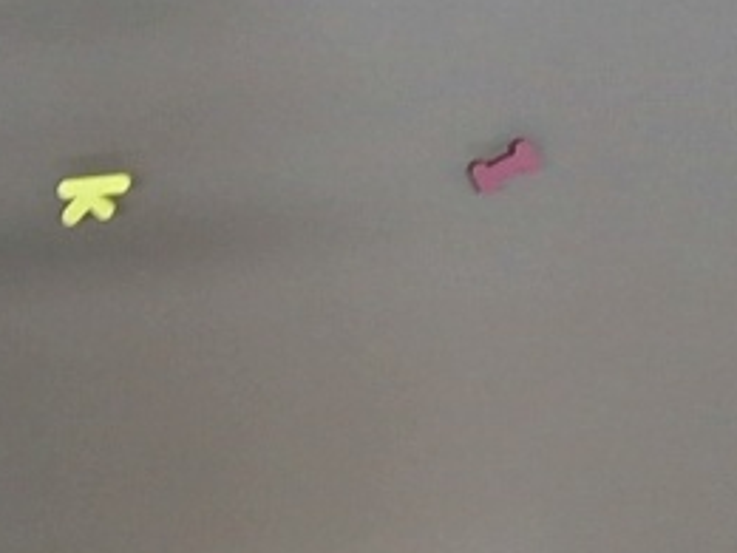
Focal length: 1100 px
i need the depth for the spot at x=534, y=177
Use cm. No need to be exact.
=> The spot at x=534, y=177 sits about 54 centimetres away.
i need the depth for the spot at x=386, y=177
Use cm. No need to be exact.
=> The spot at x=386, y=177 sits about 53 centimetres away.
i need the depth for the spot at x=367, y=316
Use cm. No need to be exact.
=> The spot at x=367, y=316 sits about 56 centimetres away.
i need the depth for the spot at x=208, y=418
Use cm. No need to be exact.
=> The spot at x=208, y=418 sits about 57 centimetres away.
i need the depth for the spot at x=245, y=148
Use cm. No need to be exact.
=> The spot at x=245, y=148 sits about 52 centimetres away.
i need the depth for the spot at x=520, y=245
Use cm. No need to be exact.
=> The spot at x=520, y=245 sits about 55 centimetres away.
